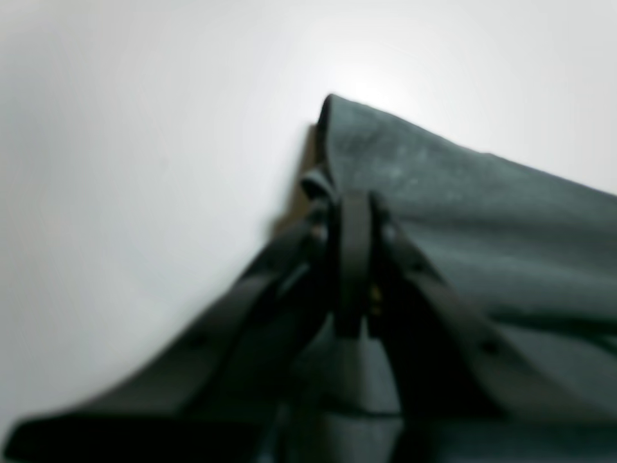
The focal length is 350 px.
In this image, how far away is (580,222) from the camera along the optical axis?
5.63 inches

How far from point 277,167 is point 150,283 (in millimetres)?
58

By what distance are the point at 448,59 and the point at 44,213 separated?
0.16 metres

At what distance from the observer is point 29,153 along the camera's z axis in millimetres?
118

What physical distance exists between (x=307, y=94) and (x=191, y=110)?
0.04m

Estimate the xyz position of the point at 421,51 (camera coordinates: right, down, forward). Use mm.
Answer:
(49, -78, 147)

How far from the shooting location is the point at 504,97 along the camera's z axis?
0.15 m

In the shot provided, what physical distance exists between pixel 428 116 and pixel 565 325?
110 mm

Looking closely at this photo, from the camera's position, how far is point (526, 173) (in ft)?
0.46

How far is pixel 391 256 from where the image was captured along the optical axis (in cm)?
9.0

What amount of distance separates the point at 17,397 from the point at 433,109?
172 mm

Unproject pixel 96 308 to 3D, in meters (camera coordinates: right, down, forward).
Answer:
(-0.065, 0.024, 0.114)

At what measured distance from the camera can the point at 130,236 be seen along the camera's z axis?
119 mm

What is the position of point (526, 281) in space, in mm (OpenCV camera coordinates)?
(91, 21, 137)

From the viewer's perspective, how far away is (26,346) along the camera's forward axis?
11.0 centimetres

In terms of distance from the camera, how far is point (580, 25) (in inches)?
6.48

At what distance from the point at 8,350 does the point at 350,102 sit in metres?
0.13

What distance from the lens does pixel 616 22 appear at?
0.17 metres
